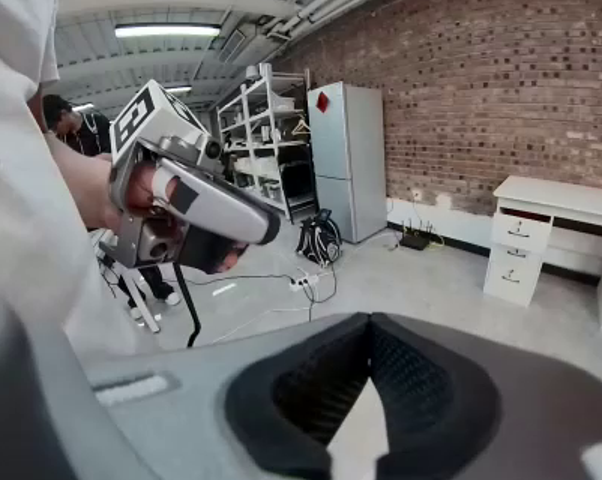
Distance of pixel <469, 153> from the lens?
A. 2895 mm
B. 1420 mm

B

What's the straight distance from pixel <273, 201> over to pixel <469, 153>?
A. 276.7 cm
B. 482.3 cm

A

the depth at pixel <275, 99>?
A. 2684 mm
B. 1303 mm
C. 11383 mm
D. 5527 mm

A

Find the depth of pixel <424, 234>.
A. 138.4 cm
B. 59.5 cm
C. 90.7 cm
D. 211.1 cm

D

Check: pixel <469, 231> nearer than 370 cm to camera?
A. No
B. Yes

B

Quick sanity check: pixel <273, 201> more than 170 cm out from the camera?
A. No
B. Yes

B

